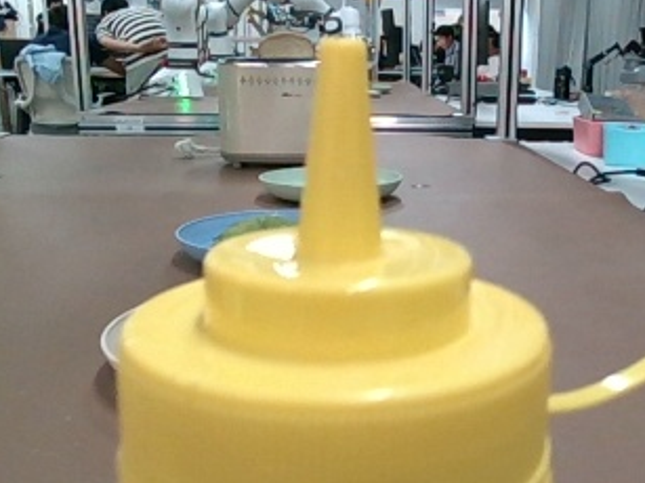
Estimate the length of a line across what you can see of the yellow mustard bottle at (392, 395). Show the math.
True size ≈ 5.7 cm
Edge pixels: (120, 395), (547, 395)
Apparent size = 547 − 120 = 427 px
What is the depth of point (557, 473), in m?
0.40
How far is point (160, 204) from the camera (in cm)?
105.3
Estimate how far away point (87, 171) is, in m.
1.30
